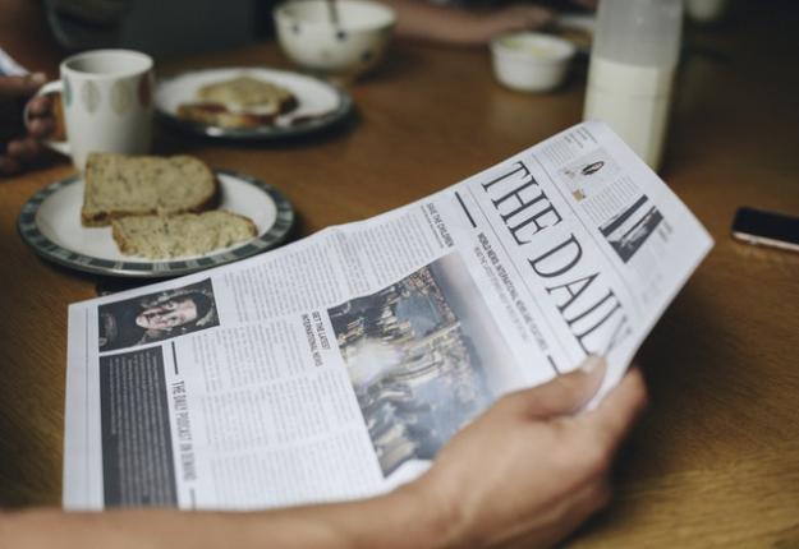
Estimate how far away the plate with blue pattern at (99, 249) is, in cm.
76.8
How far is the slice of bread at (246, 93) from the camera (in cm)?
109.1
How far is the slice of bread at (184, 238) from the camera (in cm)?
75.6
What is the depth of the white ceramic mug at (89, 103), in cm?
89.9
